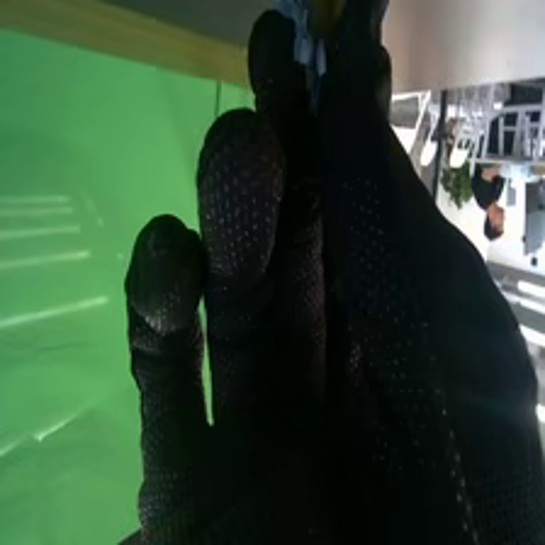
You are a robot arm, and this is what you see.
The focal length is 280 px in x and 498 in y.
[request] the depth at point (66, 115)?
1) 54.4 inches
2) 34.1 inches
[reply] 2) 34.1 inches
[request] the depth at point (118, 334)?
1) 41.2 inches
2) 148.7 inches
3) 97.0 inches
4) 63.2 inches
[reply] 1) 41.2 inches
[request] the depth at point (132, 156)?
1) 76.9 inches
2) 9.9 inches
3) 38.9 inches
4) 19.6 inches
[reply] 3) 38.9 inches
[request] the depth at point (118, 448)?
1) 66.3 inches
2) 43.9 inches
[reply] 2) 43.9 inches
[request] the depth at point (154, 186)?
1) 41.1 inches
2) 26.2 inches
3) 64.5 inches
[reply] 1) 41.1 inches
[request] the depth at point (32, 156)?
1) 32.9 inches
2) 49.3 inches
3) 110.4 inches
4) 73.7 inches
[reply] 1) 32.9 inches
